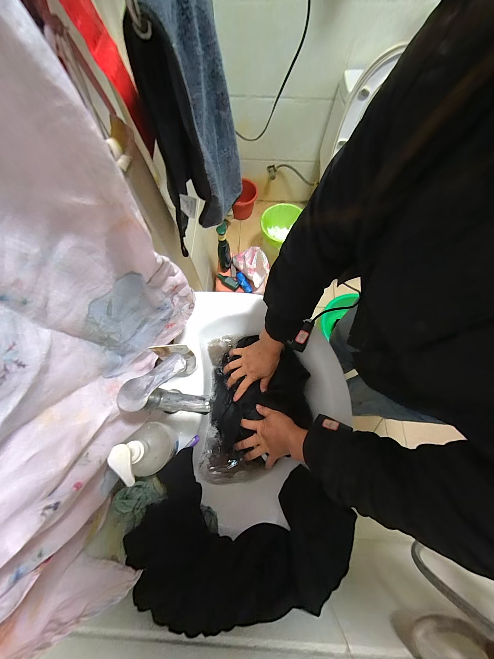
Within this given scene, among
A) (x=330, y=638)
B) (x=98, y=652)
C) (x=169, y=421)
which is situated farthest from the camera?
(x=169, y=421)

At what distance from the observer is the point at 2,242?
18.6 centimetres

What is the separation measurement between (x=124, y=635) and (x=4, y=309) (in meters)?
0.42

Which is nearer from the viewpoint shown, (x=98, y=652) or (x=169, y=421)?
(x=98, y=652)

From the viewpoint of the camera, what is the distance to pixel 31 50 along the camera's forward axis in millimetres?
129

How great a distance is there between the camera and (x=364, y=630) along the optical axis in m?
0.34

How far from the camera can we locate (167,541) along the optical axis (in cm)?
36.6

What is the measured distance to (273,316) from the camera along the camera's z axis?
1.496 feet

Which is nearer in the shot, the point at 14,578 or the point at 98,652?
the point at 14,578

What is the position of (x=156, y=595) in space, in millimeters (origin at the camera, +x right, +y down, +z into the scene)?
(-117, 344, 308)

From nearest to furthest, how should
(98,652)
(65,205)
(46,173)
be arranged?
(46,173) → (65,205) → (98,652)

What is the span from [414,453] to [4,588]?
1.368ft

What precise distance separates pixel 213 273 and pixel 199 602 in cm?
113.7

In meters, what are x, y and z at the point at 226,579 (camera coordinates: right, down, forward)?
(-0.029, 0.342, 0.326)

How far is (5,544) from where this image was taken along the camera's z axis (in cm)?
17.2

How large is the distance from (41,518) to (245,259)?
1035 millimetres

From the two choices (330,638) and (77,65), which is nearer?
(77,65)

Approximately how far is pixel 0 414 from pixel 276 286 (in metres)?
0.38

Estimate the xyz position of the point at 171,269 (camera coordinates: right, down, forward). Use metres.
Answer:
(-0.109, -0.087, 0.342)

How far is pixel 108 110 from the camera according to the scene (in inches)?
10.88

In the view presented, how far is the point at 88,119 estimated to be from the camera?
0.16 m

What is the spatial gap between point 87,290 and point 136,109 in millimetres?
204

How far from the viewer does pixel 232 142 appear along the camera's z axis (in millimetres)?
381
